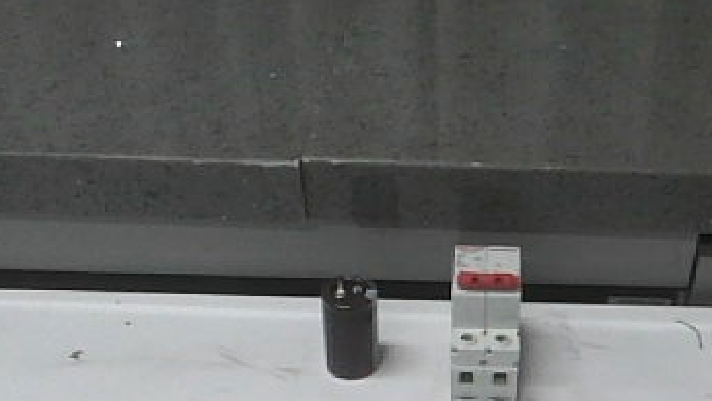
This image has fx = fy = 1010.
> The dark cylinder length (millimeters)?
57 mm.
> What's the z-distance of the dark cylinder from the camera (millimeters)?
534 mm.
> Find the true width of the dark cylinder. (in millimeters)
27 mm.
